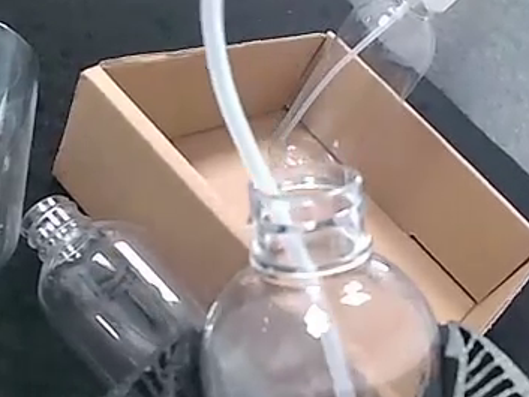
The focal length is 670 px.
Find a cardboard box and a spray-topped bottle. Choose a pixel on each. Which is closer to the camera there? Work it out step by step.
Cardboard box: pixel (146, 161), depth: about 22.5 cm
Spray-topped bottle: pixel (390, 30), depth: about 28.7 cm
Compare the depths: 22.5 < 28.7
Answer: cardboard box
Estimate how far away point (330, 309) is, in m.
0.12
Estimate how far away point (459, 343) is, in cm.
12.5
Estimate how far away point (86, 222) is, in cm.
22.3
